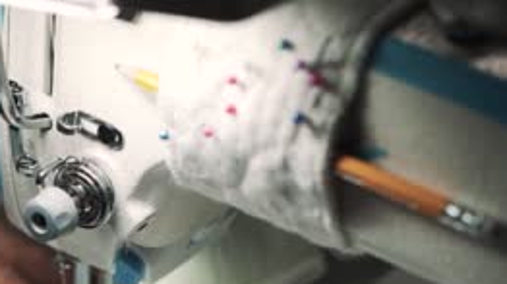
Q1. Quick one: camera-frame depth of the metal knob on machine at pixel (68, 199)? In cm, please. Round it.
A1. 56 centimetres

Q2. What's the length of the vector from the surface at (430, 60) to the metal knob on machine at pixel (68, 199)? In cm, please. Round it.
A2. 13 centimetres

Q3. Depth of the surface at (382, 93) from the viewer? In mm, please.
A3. 487 millimetres

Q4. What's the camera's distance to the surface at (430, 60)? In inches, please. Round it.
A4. 19 inches

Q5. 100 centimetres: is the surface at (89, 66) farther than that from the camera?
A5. no

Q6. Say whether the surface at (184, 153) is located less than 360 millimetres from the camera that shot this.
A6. no

